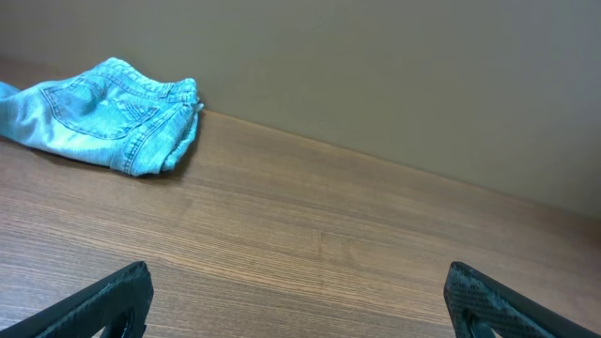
> In which lateral direction, left or right, does the blue garment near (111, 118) sit relative to the gripper?
Left
> Give me the depth of the blue garment. No need to be exact.
42 centimeters
